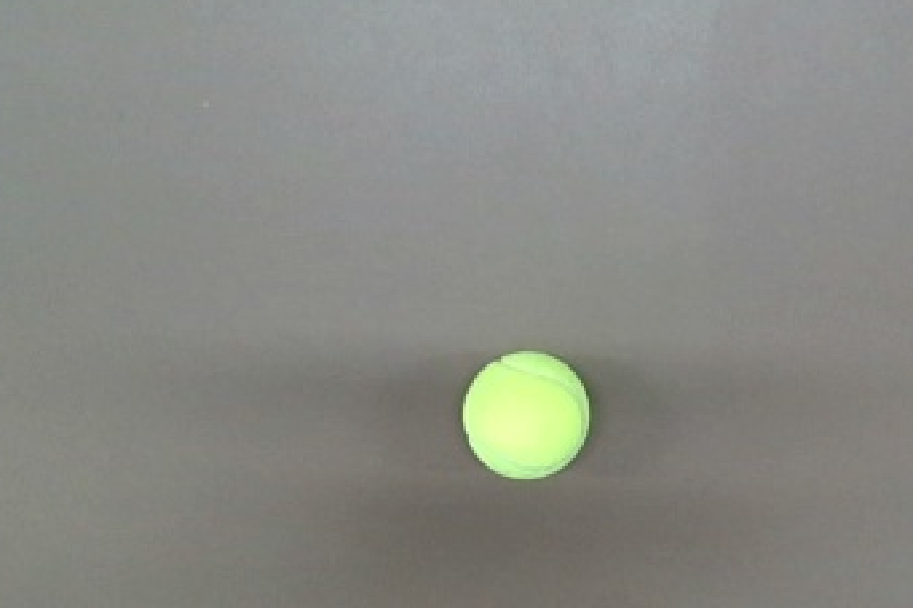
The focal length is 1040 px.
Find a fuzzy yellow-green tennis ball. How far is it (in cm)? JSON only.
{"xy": [526, 400], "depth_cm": 49.6}
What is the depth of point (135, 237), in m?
0.55
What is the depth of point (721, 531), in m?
0.58
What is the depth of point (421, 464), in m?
0.57
